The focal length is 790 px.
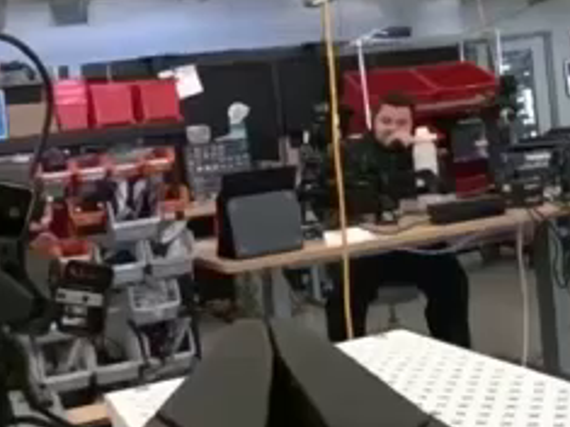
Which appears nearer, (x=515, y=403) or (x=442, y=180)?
(x=515, y=403)

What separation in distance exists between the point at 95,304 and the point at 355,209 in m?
2.267

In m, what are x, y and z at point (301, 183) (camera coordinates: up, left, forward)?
(0.100, -0.047, 2.649)

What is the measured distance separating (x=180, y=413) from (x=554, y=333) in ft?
10.687

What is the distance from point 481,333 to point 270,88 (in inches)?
76.73

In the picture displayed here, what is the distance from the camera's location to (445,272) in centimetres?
301.1

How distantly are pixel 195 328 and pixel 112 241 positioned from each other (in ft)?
1.274

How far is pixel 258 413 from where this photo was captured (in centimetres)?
7.6

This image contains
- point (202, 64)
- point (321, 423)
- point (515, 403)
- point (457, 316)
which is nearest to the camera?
point (321, 423)

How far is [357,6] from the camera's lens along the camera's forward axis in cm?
509.8

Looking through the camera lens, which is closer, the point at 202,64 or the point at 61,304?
the point at 61,304

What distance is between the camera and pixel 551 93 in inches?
206.79

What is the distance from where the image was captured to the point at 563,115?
5257 millimetres

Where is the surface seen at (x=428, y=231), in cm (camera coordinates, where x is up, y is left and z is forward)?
(-6.0, -44.7, 258.9)

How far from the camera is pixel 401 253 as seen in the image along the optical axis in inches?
117.69

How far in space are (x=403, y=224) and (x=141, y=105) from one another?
96.6cm

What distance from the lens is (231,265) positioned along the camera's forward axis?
2.356m

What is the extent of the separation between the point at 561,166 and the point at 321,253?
4.172 feet

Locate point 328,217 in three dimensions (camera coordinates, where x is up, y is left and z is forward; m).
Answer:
(-0.014, -0.140, 2.755)

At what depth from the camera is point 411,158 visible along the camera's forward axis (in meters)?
3.038

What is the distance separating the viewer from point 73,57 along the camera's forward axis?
4.760m

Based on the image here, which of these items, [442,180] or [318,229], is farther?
[442,180]

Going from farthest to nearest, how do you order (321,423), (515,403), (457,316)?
(457,316)
(515,403)
(321,423)
